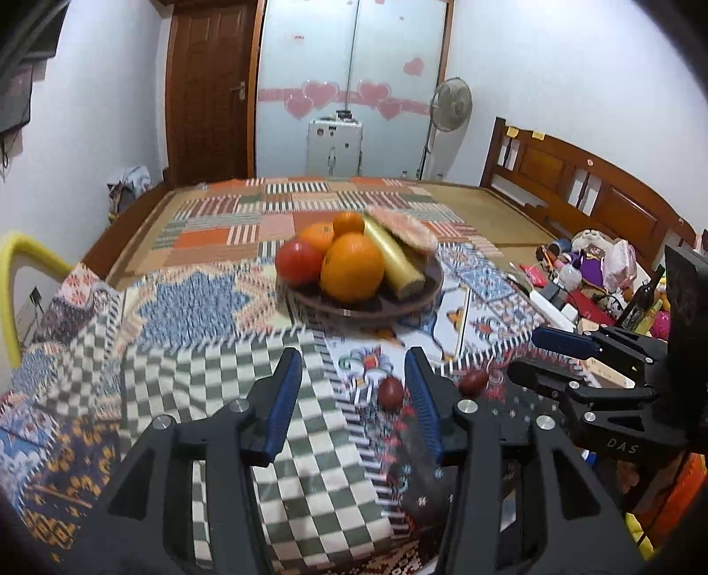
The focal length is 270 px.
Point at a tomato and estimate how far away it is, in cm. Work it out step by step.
Pixel: (300, 262)
Edge pixels: (280, 247), (318, 281)
Size in the image = √((318 - 280)² + (281 - 247)²) = 51 px
True size ≈ 4.9 cm
Depth = focal length · true size / size in the image = 270 · 4.9 / 51 = 25.9 cm
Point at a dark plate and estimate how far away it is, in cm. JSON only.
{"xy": [425, 297], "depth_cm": 27.9}
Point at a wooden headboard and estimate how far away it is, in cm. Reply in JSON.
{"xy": [575, 177], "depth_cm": 98.1}
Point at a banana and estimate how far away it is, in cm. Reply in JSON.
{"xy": [394, 261], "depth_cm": 27.8}
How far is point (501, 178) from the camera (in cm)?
149.5
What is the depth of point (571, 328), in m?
0.476
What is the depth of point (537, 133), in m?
1.108
